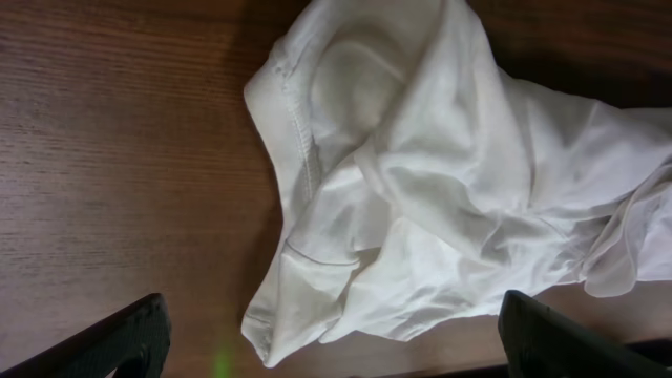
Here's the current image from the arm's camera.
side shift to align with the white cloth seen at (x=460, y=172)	2 in to the right
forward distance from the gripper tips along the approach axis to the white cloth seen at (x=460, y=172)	3 in
